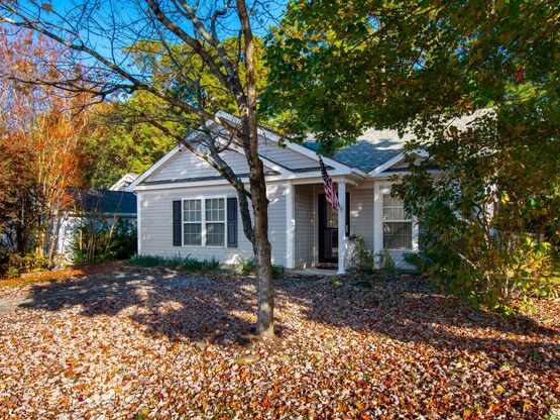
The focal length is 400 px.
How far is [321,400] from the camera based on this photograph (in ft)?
11.7

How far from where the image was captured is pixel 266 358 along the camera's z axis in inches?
178

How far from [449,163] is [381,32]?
76.9 inches

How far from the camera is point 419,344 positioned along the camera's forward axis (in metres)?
4.62

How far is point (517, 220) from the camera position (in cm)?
511

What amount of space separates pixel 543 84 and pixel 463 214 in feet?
13.4

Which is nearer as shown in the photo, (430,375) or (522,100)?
(430,375)

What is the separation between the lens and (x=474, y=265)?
5401 mm

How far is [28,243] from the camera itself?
12618 mm

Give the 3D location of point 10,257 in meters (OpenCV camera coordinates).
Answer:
(-7.89, 1.41, 11.85)

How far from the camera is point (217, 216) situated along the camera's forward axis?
40.8 feet

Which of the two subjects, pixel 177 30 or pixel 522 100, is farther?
pixel 522 100

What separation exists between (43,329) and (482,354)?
5893mm

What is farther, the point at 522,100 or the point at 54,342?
the point at 522,100

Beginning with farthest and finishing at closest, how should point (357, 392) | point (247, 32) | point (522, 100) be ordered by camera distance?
point (522, 100) → point (247, 32) → point (357, 392)

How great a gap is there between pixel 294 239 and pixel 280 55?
6624mm

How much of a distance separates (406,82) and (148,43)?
415 centimetres

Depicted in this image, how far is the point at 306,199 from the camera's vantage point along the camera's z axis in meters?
11.9

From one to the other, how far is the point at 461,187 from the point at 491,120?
50.4 inches

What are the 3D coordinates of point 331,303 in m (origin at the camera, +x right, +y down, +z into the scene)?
(0.91, 1.64, 6.97)

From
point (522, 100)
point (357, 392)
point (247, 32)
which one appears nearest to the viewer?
point (357, 392)

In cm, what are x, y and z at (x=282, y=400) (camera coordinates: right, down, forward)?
(2, 174, 364)

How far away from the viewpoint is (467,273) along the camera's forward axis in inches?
204
